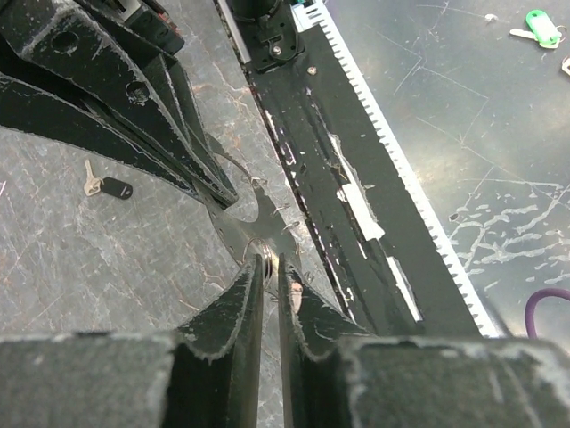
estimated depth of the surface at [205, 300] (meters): 0.441
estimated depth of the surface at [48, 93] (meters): 0.123
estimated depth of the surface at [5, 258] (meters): 0.496
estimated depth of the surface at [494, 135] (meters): 0.433
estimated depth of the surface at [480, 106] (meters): 0.444
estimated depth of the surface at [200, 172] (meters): 0.178
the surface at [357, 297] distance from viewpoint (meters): 0.416
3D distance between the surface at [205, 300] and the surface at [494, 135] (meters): 0.375
